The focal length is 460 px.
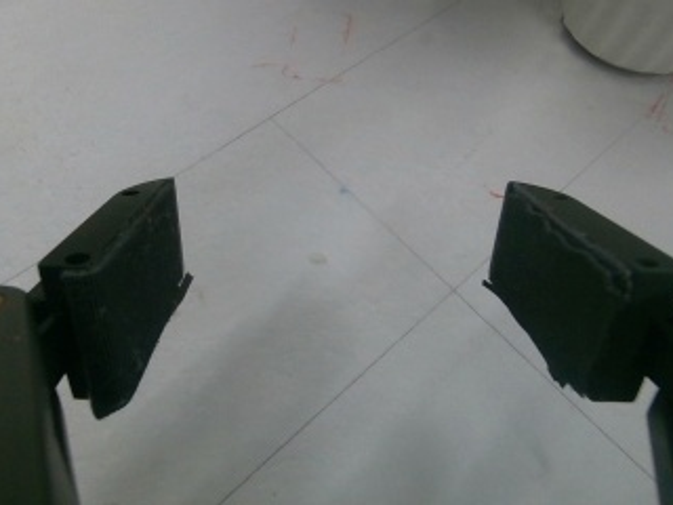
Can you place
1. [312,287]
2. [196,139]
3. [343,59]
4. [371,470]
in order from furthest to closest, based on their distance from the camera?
[343,59] > [196,139] > [312,287] > [371,470]

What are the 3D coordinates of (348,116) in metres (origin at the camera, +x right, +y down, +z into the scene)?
(0.004, -0.052, 0.175)

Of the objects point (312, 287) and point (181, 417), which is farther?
point (312, 287)

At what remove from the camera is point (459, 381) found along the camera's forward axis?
5.18 inches

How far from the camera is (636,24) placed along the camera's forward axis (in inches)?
6.78

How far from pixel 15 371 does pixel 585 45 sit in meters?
0.219

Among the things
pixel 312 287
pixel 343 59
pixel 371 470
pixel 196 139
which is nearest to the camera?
pixel 371 470

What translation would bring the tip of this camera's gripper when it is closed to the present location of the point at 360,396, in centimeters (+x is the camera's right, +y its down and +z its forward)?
(0.9, 4.5, 2.0)

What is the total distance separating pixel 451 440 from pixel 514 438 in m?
0.017

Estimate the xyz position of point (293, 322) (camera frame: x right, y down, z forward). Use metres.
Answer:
(-0.013, 0.021, 0.136)

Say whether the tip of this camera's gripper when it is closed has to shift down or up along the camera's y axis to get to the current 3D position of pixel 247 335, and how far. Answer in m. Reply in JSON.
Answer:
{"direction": "down", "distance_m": 0.029}

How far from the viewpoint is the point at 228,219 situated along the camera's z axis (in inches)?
5.91

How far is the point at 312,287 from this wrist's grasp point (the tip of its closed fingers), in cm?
3.7

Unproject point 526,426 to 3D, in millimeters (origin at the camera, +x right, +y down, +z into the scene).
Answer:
(52, 47, 127)

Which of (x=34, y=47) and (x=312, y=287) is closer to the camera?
(x=312, y=287)

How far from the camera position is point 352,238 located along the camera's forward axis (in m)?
0.150

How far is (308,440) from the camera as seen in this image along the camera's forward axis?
0.121m

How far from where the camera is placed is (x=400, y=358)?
0.133 m

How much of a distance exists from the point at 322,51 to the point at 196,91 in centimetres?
5.5

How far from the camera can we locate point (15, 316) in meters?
0.067

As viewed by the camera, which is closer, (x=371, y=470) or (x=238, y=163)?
(x=371, y=470)

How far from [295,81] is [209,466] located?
141 millimetres

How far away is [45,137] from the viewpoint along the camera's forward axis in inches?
6.29

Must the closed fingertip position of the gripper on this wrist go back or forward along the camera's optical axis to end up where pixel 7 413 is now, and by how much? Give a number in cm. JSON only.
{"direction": "back", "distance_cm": 5.6}

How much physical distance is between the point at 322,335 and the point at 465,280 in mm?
49

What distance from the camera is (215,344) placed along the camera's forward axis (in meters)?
0.131

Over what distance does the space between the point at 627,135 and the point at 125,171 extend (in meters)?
0.186
